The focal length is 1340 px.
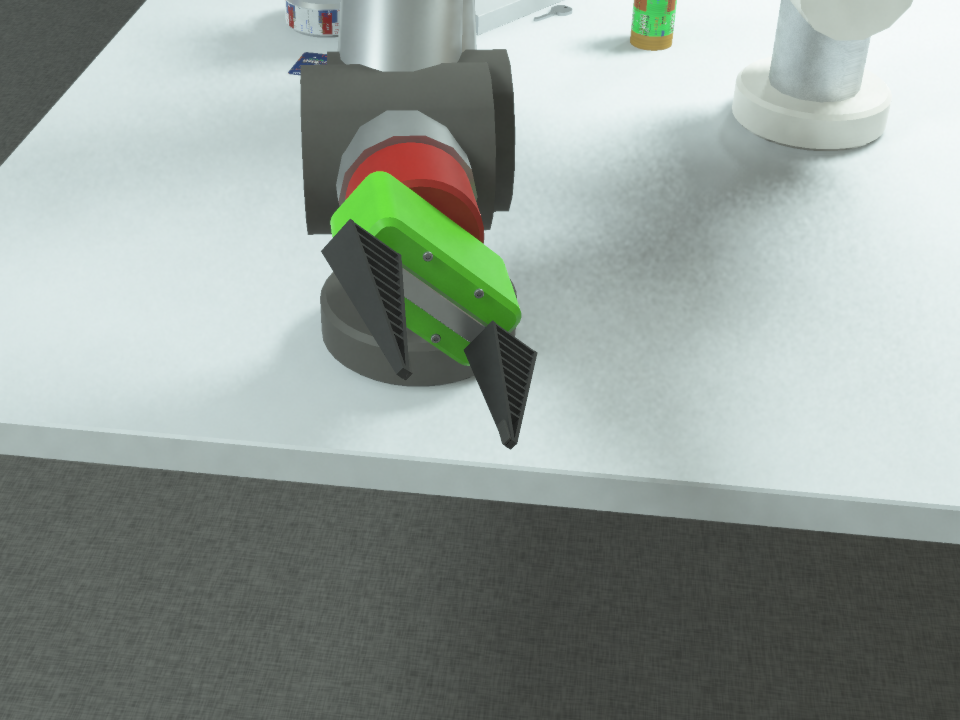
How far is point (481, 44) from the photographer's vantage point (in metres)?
1.356

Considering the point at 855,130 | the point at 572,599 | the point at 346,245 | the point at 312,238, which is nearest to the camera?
the point at 346,245

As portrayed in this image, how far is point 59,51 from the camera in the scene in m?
3.112

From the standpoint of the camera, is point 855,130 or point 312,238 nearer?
point 312,238

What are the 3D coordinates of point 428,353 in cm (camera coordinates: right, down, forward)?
(-3.3, -0.4, 86.3)

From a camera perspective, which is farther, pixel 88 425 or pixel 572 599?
pixel 572 599

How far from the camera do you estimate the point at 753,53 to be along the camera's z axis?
1.354 meters

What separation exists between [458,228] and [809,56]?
57.5 centimetres

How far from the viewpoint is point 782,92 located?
3.908ft

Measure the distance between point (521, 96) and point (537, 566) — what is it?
28.76 inches

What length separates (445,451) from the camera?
82.9cm

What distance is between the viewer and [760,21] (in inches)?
56.14

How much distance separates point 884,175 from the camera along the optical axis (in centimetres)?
114.4

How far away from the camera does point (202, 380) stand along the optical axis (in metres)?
0.882

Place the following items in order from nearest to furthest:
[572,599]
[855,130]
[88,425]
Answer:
[88,425], [855,130], [572,599]

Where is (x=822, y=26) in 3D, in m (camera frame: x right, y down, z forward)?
(0.285, -0.277, 1.118)

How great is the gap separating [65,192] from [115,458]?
32.4 centimetres

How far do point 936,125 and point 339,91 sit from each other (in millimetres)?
678

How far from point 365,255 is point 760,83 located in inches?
27.45

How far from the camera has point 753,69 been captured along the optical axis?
4.048 ft

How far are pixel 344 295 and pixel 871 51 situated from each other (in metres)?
0.724

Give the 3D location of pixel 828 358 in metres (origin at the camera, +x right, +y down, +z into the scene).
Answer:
(0.239, -0.001, 0.920)

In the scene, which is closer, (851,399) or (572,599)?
(851,399)
